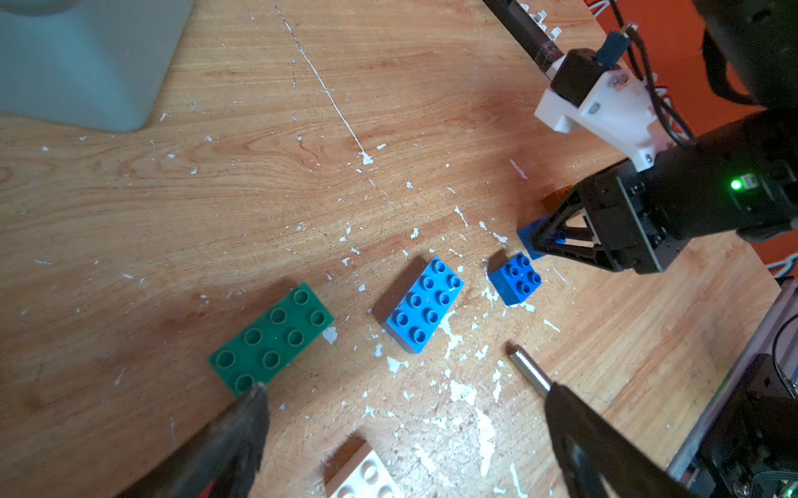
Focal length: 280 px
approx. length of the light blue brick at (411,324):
65 millimeters
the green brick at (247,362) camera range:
158 millimeters
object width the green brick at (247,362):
31 millimeters
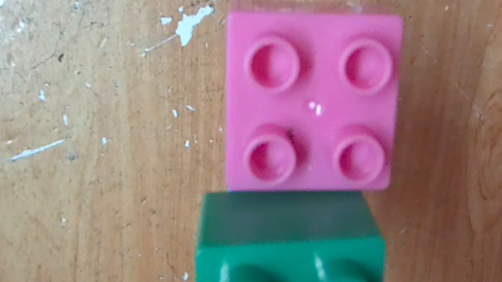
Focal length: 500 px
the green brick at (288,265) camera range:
80 millimeters
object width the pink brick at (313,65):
31 millimeters
